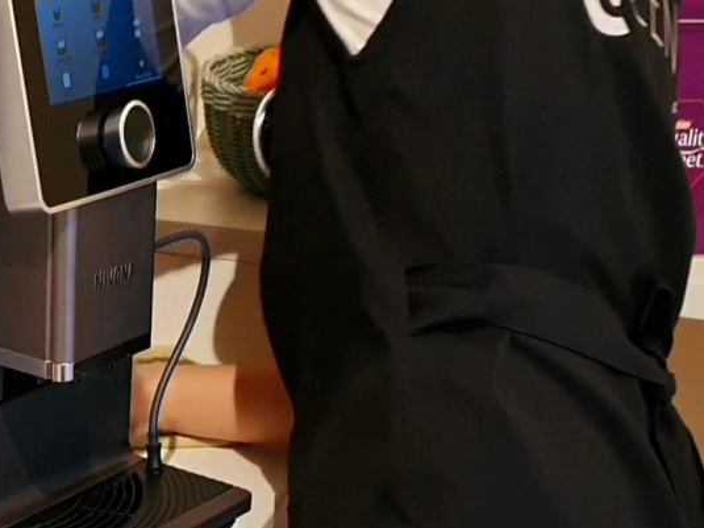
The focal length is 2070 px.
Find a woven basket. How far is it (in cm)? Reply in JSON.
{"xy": [233, 117], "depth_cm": 184.2}
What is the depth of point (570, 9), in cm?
150.1
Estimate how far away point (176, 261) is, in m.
1.908
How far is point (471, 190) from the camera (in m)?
1.507
